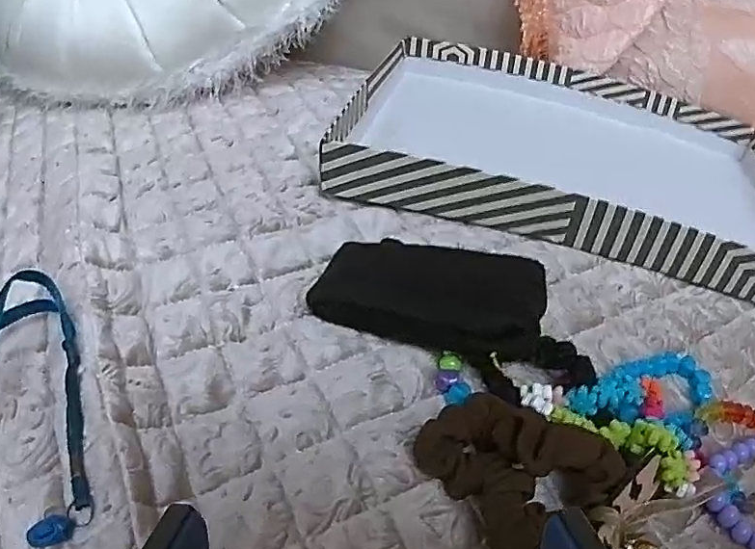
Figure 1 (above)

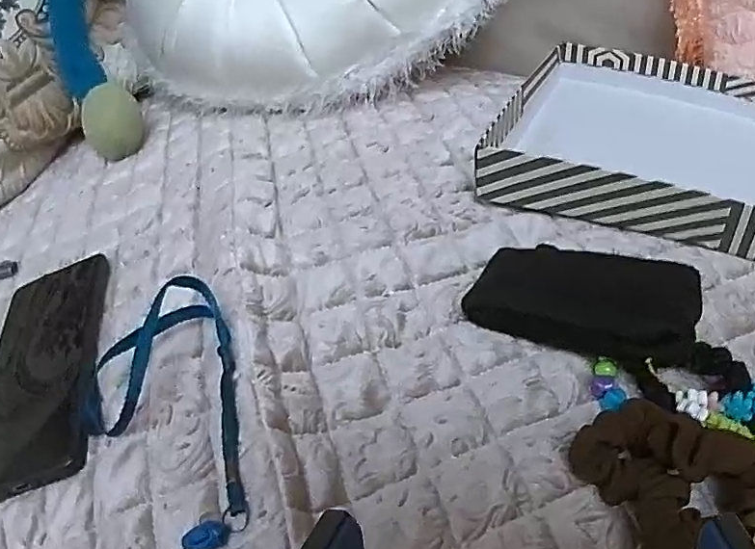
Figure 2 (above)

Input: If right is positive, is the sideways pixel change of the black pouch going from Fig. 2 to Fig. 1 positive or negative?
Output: negative
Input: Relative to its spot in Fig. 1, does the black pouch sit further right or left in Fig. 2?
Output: right
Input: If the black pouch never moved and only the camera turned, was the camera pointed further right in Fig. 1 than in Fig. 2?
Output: yes
